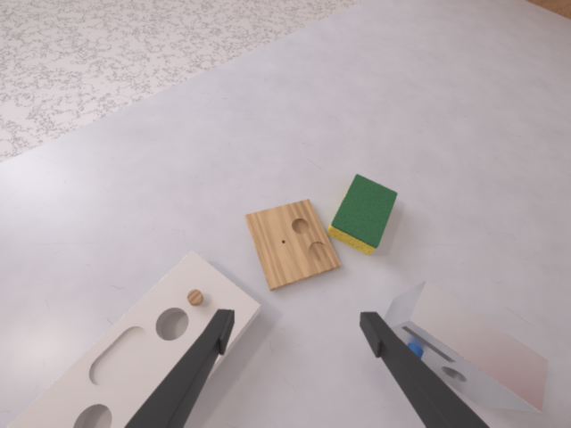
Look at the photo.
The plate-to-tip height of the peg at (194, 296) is 0.5 inches.
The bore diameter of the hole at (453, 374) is 1.0 inches.
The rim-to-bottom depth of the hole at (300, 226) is 0.4 inches.
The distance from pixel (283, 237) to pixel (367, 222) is 4.8 inches.
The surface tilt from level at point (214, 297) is 0 degrees.
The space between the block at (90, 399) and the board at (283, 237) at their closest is 1.1 inches.
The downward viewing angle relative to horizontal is 58 degrees.
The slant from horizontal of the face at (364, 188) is 0 degrees.
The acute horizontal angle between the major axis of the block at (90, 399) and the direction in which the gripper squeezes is 55 degrees.
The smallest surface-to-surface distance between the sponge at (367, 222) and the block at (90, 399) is 5.8 inches.
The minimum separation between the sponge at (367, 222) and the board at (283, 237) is 0.2 inches.
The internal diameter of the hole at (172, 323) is 1.3 inches.
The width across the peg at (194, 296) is 0.6 inches.
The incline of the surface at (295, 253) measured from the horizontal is 0 degrees.
